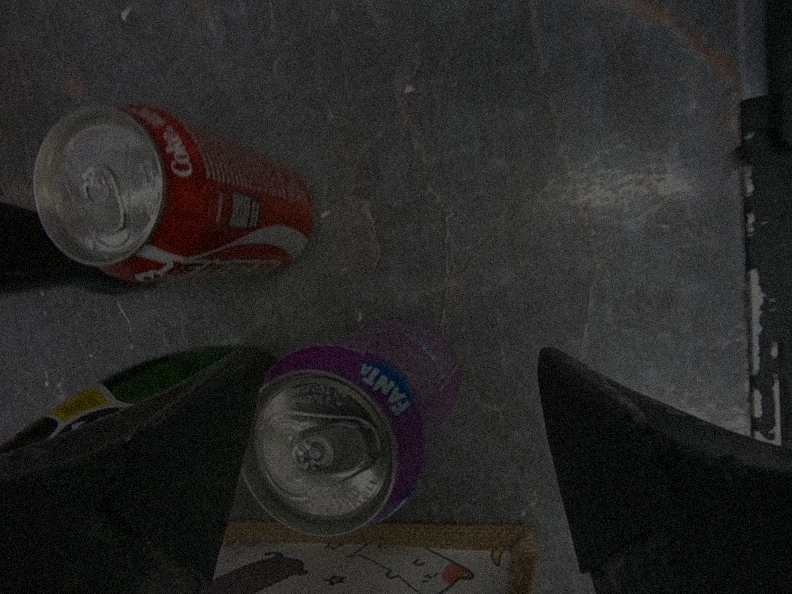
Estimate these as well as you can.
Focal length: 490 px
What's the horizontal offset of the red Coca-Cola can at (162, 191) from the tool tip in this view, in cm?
left 7.8

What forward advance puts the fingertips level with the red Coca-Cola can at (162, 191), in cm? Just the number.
4.9

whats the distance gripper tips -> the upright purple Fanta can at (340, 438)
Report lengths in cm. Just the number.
3.0

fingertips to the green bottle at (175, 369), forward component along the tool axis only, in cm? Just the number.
3.2

